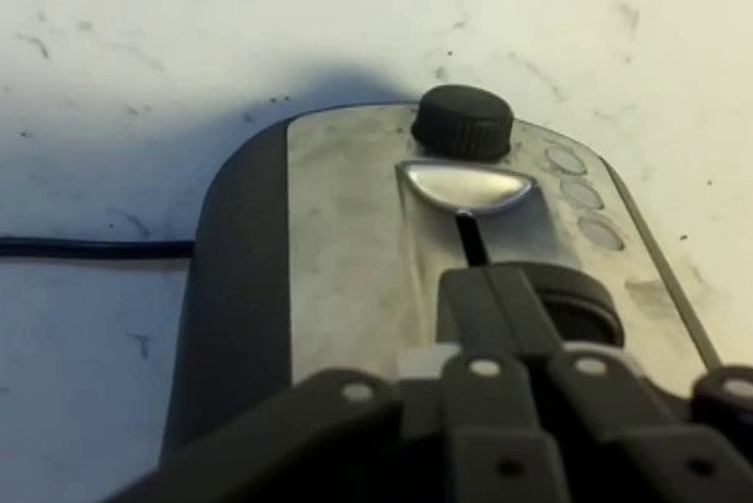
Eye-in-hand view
i need the depth for the silver end panel at 353,262
Answer in millimetres. Roughly is fine.
209 mm
Hey, how wide's the black knob at 464,124, in millimetres? Roughly is fine.
27 mm
how far the black knob at 464,124 from the silver end panel at 353,262
Answer in millimetres. Roughly is fine.
64 mm
